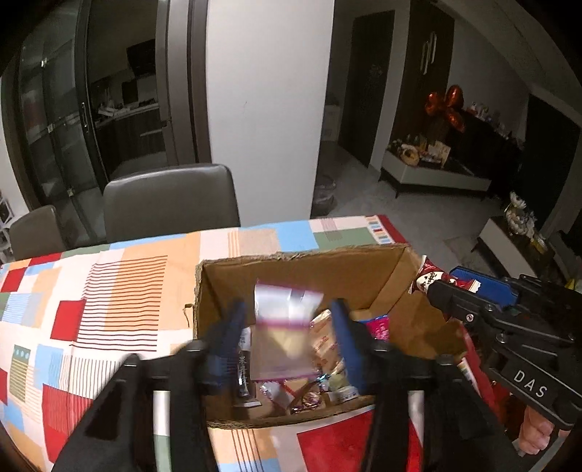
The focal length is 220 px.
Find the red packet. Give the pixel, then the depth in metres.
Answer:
[429,276], 0.145 metres

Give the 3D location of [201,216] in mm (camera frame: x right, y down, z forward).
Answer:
(-205, -71, 497)

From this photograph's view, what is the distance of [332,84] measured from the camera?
8.701 ft

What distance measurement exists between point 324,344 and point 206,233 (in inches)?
12.85

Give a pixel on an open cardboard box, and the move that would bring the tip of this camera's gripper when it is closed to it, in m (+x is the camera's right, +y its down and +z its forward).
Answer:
[291,258], offset (0.003, -0.024, 0.086)

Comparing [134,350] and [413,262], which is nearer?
[413,262]

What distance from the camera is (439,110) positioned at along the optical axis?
5.304ft

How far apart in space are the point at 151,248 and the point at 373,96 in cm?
274.5

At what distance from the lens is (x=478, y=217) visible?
202.7 centimetres

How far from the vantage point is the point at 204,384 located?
64mm

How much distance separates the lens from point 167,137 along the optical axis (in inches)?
44.49

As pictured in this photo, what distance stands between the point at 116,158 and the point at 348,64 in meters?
3.562

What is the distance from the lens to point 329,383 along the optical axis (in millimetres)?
241

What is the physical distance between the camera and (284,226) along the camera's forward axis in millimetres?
485

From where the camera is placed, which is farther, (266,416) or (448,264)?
(448,264)

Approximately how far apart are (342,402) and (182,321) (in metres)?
0.260

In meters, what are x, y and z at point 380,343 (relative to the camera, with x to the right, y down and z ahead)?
(0.039, 0.040, 0.082)

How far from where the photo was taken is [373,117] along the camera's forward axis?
218.7 centimetres
